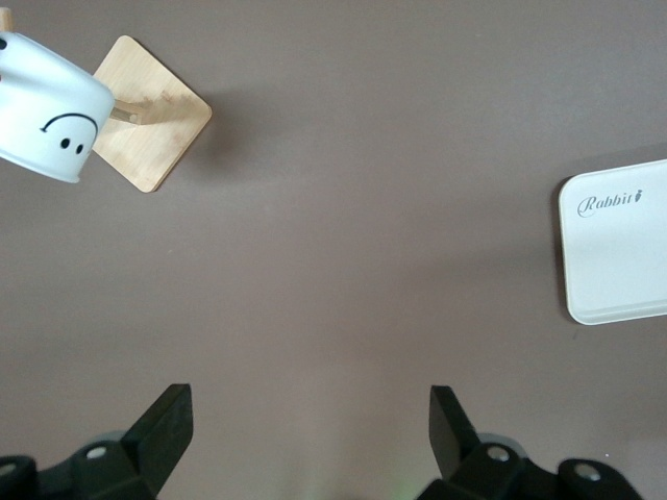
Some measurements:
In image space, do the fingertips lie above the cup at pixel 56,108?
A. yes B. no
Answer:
B.
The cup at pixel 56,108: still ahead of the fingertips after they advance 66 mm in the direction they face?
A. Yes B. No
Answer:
A.
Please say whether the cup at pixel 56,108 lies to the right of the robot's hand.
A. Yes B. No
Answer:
B.
